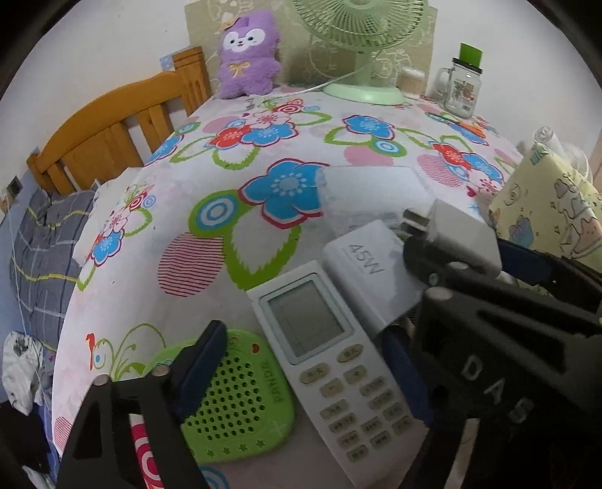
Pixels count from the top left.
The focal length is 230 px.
range to pixel (278,384) ... 11 cm
camera-nearest of pixel (129,225) and pixel (426,91) ... Pixel (129,225)
pixel (221,381) distance to camera ... 11 cm
spatial distance pixel (426,91) to pixel (129,225) ... 70 cm
deeper of pixel (333,371) and pixel (186,234) ... Pixel (186,234)
true distance pixel (186,234) to pixel (333,371) ... 15 cm
